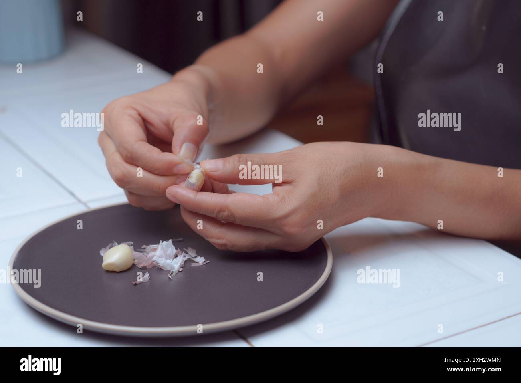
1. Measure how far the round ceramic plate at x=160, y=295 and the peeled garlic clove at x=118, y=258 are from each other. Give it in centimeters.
roughly 4.7 centimeters
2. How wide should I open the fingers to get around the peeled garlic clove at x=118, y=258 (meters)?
roughly 0.018 meters
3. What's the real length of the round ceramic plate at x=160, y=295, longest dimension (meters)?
roughly 0.215 meters
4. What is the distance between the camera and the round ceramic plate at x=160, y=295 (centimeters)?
roughly 62.7 centimeters
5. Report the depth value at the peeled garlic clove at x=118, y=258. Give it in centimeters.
roughly 65.2 centimeters
